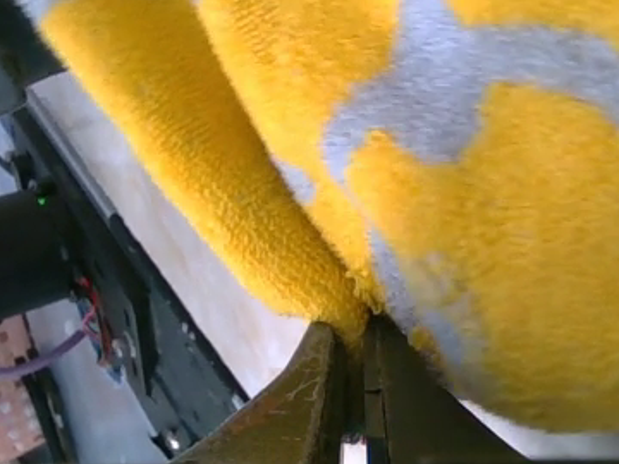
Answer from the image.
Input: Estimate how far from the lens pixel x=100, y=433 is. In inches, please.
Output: Estimated at 23.6 in.
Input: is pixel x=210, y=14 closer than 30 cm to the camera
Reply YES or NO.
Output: YES.
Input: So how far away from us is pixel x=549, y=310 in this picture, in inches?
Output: 3.9 in.
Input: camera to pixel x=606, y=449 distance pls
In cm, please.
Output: 11.1 cm from the camera.
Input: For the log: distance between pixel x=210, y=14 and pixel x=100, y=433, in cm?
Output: Just about 52.1 cm.
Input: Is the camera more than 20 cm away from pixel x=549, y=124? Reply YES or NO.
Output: NO.
